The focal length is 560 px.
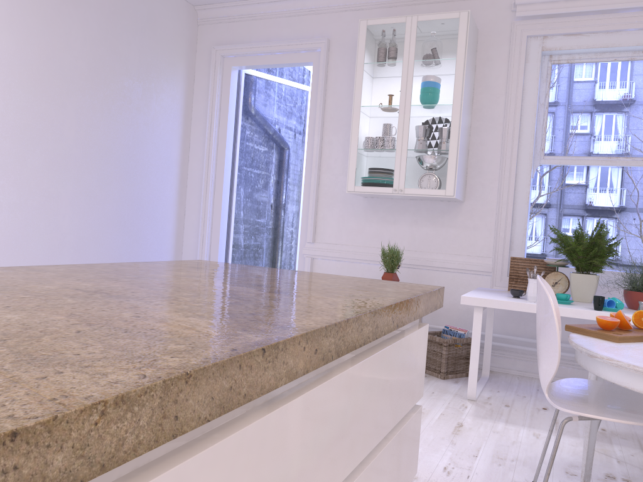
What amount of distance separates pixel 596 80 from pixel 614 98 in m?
0.18

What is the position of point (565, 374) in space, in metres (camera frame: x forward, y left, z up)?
(3.94, -1.73, -0.95)

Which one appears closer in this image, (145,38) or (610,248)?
(610,248)

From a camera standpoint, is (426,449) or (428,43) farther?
(428,43)

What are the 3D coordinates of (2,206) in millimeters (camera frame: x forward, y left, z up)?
(3589, 2054, 225)

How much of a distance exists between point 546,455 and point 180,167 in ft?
12.8

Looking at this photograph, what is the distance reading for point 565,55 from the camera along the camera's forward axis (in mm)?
4103

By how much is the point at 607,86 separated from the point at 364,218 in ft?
6.64

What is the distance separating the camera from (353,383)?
2.36 feet

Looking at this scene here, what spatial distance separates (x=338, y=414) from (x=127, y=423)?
0.38 metres

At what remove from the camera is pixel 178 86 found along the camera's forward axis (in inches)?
200

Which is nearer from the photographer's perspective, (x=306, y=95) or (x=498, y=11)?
(x=498, y=11)

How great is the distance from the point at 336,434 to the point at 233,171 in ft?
15.9

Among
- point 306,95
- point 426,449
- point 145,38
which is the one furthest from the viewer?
point 306,95

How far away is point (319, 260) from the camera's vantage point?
474cm

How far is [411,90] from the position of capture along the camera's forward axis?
13.2ft

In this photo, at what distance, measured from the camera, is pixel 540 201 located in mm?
7154

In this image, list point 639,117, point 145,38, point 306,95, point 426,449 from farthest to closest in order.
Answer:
1. point 306,95
2. point 145,38
3. point 639,117
4. point 426,449

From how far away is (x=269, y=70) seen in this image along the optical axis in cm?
611

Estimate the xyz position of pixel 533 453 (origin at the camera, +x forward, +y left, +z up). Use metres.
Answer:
(2.54, -0.97, -0.97)

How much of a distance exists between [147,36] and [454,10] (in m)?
2.51

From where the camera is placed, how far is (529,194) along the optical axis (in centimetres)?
411

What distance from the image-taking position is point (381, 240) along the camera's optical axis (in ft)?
14.8
